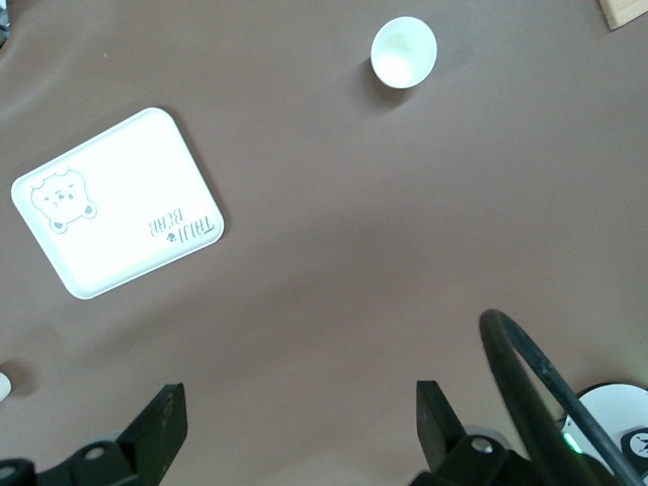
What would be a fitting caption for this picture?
Robot gripper above a sparse tabletop
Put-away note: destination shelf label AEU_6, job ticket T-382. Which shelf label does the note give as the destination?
The destination shelf label is AEU_6.
Order the surface at <536, 94> and the tray near <204, 228> by distance to the camera: which is closest? Return JSON.
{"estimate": "surface at <536, 94>"}
What's the depth of the surface at <310, 129> in this frame (meters)? Return JSON.
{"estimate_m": 0.565}
Where along the depth axis is the surface at <606, 189>, counting from the camera (meters)? Return JSON.
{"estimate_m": 0.545}
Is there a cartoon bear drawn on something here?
Yes, there is
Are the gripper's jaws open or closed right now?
The gripper is open, with its two black jaws spread apart.
What's the range from the camera to the surface at <147, 368> (meters)? Return JSON.
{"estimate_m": 0.690}
